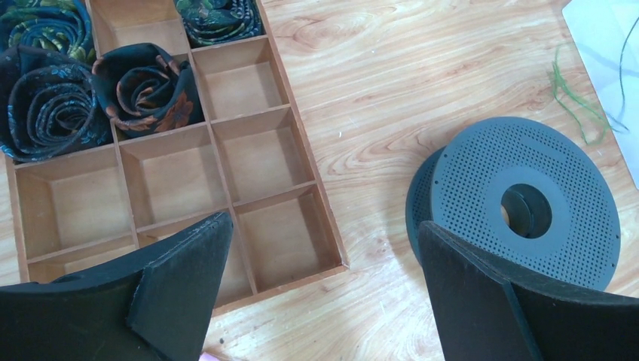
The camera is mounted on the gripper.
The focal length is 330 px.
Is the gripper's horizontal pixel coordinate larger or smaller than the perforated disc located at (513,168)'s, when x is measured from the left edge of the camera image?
smaller
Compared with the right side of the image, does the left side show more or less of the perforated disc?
less
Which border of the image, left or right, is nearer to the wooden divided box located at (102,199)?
left
